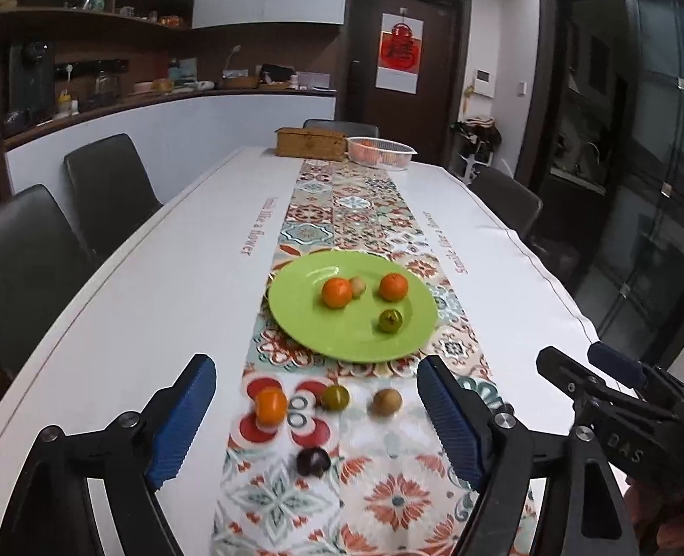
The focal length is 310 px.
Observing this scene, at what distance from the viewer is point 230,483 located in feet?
0.663

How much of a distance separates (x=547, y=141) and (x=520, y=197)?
1.374m

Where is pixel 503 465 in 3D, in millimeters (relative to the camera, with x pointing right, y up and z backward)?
(42, -47, -59)

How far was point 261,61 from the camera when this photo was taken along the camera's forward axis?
1798 millimetres

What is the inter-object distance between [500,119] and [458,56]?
0.615 meters

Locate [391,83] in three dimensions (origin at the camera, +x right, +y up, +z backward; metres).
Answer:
(0.431, 1.566, -2.109)

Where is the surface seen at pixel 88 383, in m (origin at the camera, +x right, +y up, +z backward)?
(-0.279, -0.119, -0.239)

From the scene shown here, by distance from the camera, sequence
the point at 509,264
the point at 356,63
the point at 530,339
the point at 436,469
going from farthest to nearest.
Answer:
the point at 356,63, the point at 509,264, the point at 530,339, the point at 436,469

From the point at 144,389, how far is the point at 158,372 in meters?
0.028

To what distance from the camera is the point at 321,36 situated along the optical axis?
172.3cm

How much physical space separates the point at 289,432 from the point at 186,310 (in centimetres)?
21.5

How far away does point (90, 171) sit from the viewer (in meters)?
0.732

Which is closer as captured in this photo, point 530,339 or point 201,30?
point 530,339

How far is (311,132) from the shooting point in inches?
41.33

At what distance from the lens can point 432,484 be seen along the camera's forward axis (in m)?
0.222

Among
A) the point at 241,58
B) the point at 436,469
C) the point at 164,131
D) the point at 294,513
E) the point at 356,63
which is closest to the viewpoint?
the point at 294,513

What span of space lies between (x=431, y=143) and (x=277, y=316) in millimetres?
2528

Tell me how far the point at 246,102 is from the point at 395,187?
1.477m

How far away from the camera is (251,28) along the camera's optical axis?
1629 mm

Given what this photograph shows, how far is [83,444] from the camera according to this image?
0.055 m

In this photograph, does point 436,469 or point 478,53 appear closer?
point 436,469

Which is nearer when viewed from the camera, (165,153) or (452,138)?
(165,153)

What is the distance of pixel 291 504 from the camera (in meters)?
0.196
